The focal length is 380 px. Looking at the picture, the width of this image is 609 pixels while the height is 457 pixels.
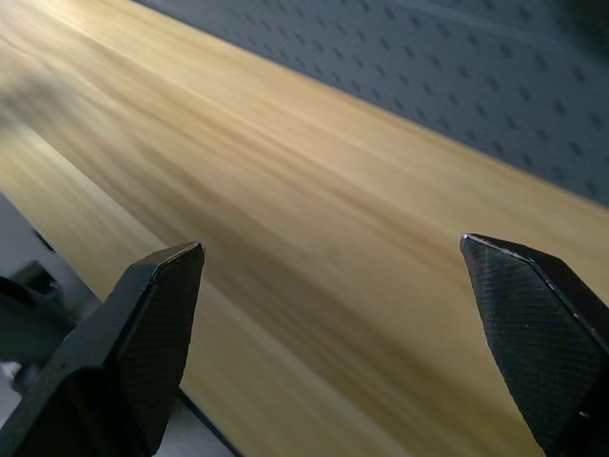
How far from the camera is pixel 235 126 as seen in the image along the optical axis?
13.62 inches

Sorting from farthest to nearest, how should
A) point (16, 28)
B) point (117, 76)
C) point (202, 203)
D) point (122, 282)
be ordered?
1. point (16, 28)
2. point (117, 76)
3. point (202, 203)
4. point (122, 282)

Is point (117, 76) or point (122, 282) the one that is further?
point (117, 76)

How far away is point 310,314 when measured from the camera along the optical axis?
8.79 inches

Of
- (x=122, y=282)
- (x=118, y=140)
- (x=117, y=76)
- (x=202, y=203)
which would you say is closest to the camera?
(x=122, y=282)

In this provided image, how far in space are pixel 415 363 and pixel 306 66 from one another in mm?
320

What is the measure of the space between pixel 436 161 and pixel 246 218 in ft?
0.542

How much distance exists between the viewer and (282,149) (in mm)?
322

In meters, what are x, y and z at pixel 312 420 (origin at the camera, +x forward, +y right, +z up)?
(0.187, 0.006, -0.097)

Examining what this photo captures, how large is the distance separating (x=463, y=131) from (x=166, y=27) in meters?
0.401

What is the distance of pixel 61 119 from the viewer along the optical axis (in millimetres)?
354

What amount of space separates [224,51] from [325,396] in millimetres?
403

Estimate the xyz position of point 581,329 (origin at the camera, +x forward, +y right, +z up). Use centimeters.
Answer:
(6.1, 4.6, -1.7)

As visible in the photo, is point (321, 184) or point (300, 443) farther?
point (321, 184)

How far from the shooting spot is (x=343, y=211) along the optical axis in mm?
276

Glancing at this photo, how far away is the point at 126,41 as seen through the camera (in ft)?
1.520

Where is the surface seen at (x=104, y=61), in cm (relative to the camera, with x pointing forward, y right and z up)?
(43.0, -22.8, 19.2)

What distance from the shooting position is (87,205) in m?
0.280

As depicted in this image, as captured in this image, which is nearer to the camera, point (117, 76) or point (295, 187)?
point (295, 187)

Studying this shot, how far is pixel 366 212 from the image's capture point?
0.903 ft

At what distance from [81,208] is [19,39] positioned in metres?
0.351

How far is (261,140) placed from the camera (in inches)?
13.02
